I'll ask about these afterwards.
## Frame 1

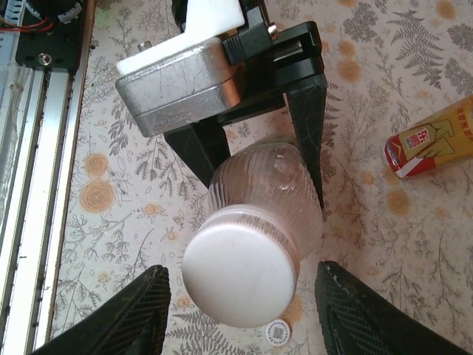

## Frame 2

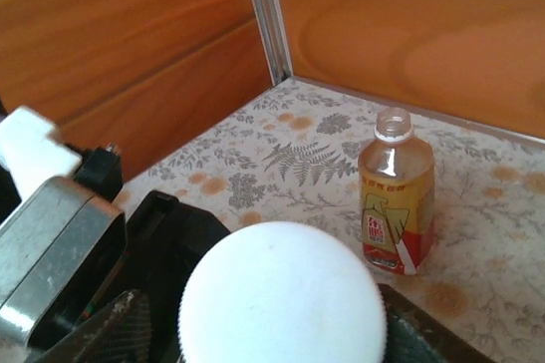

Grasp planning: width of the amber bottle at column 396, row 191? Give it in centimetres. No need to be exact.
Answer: approximately 6 centimetres
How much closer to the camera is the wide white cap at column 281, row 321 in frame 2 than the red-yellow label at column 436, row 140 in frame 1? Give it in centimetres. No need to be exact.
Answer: 26 centimetres
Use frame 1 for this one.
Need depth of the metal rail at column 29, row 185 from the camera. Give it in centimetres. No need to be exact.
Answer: approximately 34 centimetres
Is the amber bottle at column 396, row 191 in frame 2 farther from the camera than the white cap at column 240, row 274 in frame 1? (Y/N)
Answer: Y
